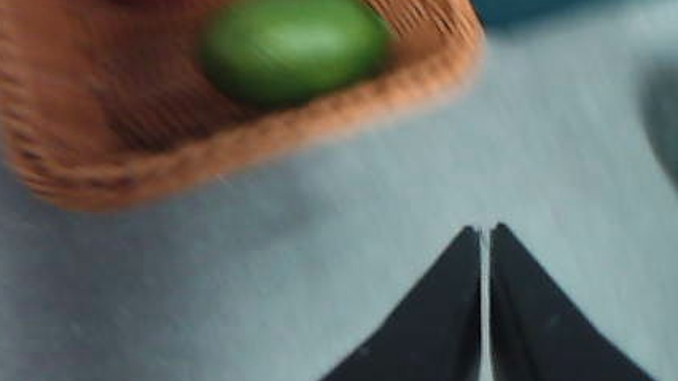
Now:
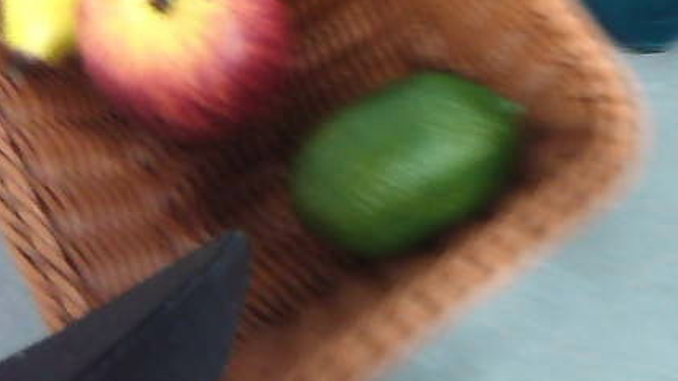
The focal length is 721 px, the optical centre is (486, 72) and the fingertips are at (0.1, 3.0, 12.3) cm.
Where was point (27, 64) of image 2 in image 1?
out of view
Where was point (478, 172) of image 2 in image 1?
[352, 55]
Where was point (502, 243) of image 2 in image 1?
[360, 100]
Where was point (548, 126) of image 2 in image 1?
[410, 44]
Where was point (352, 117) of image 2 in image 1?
out of view
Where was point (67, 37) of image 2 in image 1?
out of view
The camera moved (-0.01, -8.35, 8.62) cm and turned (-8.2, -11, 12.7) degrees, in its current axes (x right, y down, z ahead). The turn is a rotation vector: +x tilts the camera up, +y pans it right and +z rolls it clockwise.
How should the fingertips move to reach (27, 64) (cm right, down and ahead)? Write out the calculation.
In image 1: out of view, so can't triangulate
Estimated depth ≈ 26.8 cm
Right of the camera ≈ -16.9 cm
Down from the camera ≈ -0.3 cm
Offset = (right, down, depth) − fingertips = (-16.9, -0.3, 26.8) − (0.1, 3.0, 12.3) = (-17.0, -3.3, 14.5) cm
Between the fingers? no
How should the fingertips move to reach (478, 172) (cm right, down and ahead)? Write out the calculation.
In image 1: (352, 55)
Lens distortion: small
With the camera's turn undone = (352, 55) rotated by (8.2, 11, -12.7) degrees = (478, -33)
Parallax in y = -33 − 172 = -205 px
Pixels from centre = -33 − 72 = -105 px
Depth = (focal length × move down − pixels from centre × move ahead) ÷ parallax = (721 × (-8.35) − (-105) × 8.62) ÷ (-205) = (-6020.35 − (-905.1)) ÷ (-205) = -5115.25 ÷ (-205) = 25.0 cm
Right of the camera = (x − centre x) × depth ÷ focal length = (478 − 486) × 25.0 ÷ 721 = -0.3 cm
Down from the camera = (y − centre y) × depth ÷ focal length = (172 − 72) × 25.0 ÷ 721 = 3.5 cm
Offset = (right, down, depth) − fingertips = (-0.3, 3.5, 25.0) − (0.1, 3.0, 12.3) = (-0.4, 0.5, 12.7) cm
Between the fingers? no
